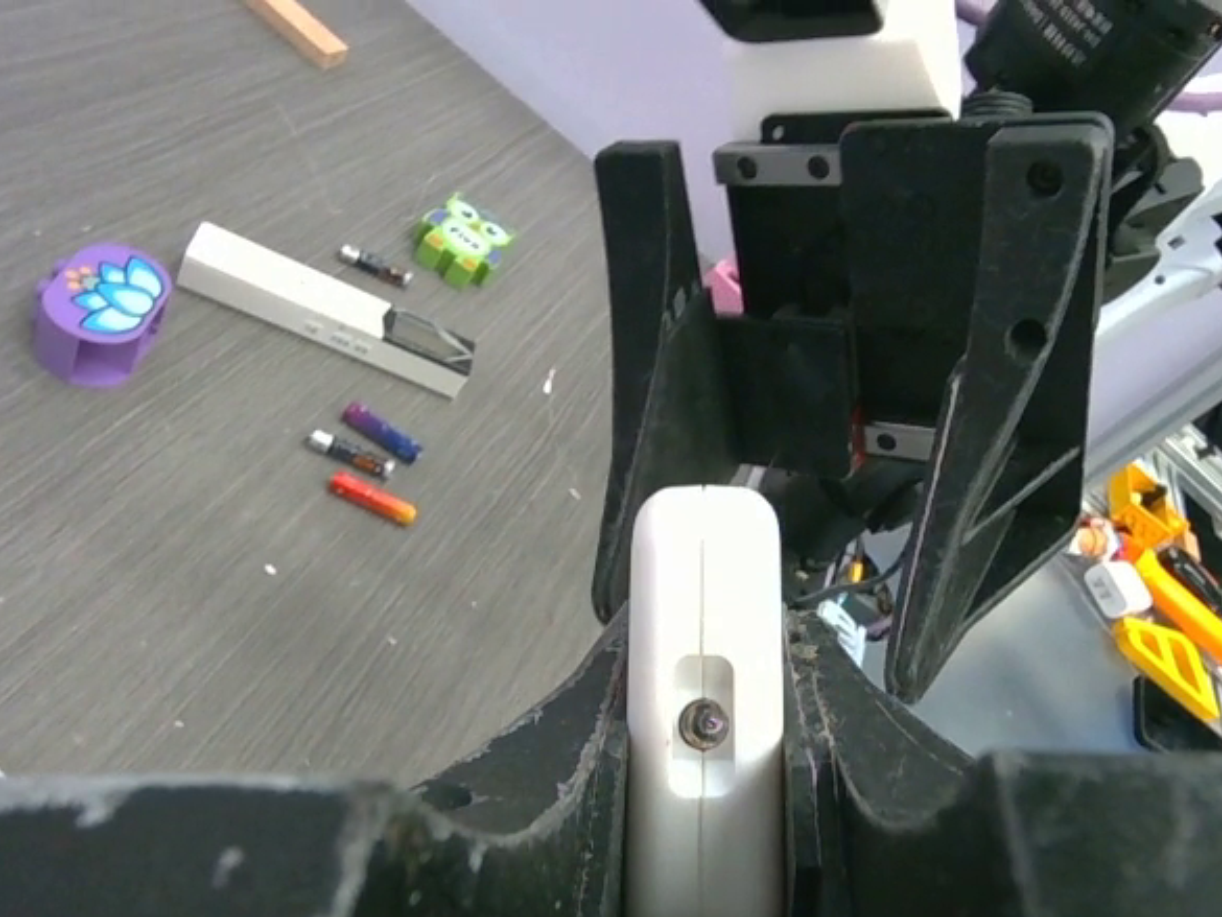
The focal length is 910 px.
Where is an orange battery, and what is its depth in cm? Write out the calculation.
Position in the image: (366, 496)
Edges: (331, 479), (414, 518)
Span in the image = sqrt((414 - 331)^2 + (518 - 479)^2) = 92 px
Real span ≈ 4.4 cm
Distance from the camera = focal length * real span / span in the image = 910 * 4.4 / 92 = 43.5 cm
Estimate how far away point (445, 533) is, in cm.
47.8
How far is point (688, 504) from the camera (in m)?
0.099
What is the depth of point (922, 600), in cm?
18.7
